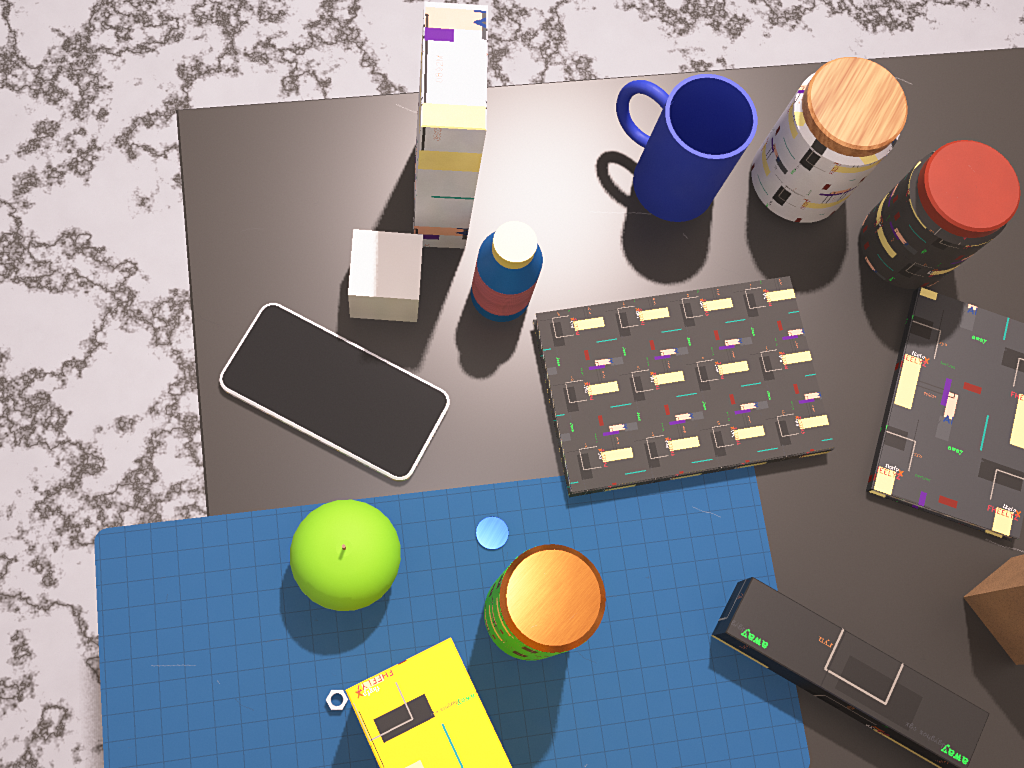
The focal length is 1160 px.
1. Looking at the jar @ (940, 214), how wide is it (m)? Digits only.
0.075
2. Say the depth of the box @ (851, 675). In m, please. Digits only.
0.803
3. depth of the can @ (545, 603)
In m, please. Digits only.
0.710
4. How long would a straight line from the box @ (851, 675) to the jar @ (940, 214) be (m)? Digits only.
0.328
